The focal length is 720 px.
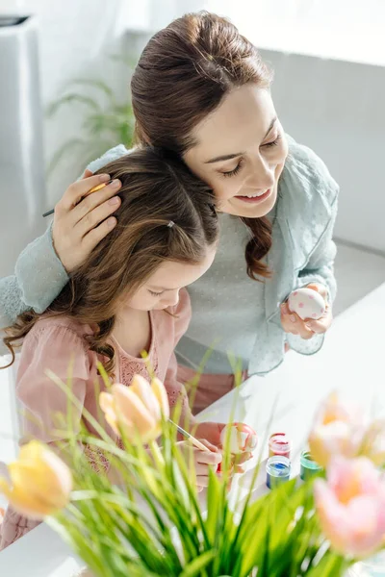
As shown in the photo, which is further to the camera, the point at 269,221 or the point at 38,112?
the point at 38,112

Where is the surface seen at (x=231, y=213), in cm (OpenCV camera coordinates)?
(6, -12, 118)

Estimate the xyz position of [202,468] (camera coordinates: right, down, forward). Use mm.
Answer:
(14, 247, 986)

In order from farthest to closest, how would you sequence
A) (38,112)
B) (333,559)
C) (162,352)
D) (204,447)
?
1. (38,112)
2. (162,352)
3. (204,447)
4. (333,559)

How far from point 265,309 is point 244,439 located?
44cm

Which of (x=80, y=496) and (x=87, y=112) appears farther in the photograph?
(x=87, y=112)

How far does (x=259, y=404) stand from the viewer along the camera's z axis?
120 centimetres

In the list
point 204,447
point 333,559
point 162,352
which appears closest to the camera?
point 333,559

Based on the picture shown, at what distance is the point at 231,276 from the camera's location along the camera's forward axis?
1.42 metres

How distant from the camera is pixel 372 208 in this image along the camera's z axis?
2033 millimetres

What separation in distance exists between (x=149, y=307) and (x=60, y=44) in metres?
1.77

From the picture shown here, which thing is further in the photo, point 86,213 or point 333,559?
point 86,213

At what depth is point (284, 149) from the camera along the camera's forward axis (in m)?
1.12

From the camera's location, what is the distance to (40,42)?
247cm

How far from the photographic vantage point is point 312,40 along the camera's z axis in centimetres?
211

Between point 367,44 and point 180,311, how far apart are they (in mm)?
1132

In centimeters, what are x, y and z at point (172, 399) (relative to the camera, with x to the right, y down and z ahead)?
(-3, 20, 127)

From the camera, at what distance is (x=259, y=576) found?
552 mm

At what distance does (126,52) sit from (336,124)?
3.49 feet

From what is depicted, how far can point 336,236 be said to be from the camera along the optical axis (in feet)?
7.04

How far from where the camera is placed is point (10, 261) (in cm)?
261

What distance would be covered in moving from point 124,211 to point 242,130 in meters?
0.21

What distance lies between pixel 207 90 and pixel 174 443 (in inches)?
23.7
